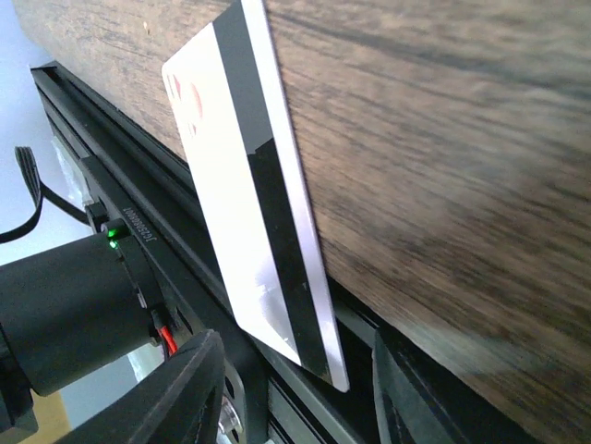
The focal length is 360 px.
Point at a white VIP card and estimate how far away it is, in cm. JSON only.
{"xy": [223, 80], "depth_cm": 8.1}
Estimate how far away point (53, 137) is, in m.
0.404
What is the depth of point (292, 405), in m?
0.115
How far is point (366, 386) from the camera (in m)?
0.095
